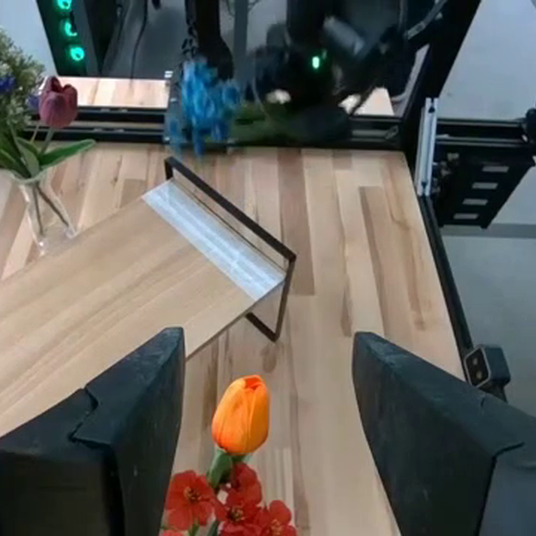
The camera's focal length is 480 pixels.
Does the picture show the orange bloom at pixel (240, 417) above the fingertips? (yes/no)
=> No
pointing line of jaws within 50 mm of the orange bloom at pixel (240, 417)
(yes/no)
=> No
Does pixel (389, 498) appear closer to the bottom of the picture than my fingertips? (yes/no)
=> Yes
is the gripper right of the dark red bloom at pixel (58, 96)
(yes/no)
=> Yes
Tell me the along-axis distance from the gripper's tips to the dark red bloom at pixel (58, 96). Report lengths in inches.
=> Approx. 14.3 in
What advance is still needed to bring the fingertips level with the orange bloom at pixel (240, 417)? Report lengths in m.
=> Approx. 0.129 m
